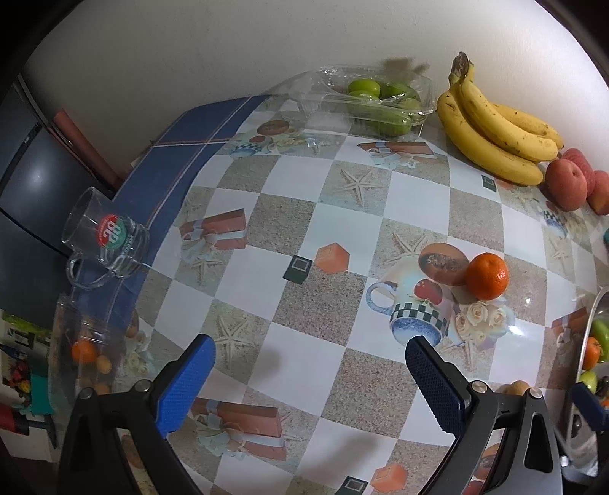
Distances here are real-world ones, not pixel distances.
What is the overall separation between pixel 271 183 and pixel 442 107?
0.766ft

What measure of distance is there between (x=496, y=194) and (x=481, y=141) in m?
0.067

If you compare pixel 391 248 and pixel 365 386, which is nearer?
pixel 365 386

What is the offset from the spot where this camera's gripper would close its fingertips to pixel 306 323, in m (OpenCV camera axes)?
(-0.001, 0.011, 0.061)

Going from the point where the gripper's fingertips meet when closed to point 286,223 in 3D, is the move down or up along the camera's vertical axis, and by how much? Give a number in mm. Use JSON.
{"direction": "up", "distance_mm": 80}

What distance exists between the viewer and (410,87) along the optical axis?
0.245 m

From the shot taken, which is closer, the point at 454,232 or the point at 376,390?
the point at 376,390

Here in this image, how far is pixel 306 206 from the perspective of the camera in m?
0.233

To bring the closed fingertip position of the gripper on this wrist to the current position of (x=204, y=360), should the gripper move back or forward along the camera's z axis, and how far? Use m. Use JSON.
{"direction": "back", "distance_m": 0.036}

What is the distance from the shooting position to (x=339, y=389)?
166 millimetres

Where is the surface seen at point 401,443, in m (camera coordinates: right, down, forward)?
(0.074, 0.140, 0.138)

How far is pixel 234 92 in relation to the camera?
0.380 meters

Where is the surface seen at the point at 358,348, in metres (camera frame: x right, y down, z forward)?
(0.040, 0.064, 0.176)

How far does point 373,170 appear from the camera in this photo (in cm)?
23.4

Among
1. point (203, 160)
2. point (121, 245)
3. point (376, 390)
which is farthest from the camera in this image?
point (203, 160)

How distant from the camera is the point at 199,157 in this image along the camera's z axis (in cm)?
32.1

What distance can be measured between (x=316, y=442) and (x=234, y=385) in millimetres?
86

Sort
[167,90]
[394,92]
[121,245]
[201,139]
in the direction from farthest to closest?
[167,90] > [201,139] > [394,92] > [121,245]

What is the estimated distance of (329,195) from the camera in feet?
0.761

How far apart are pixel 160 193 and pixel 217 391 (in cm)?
30.9

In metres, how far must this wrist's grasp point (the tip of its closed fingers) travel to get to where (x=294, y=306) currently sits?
0.070

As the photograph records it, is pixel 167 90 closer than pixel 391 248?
No

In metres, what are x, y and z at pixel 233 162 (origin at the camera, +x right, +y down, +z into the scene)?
(-0.100, -0.142, 0.280)

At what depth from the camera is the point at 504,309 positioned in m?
0.157

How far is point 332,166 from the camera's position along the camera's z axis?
0.245 meters

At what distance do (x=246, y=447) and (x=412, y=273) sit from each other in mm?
213

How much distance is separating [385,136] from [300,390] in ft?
0.997
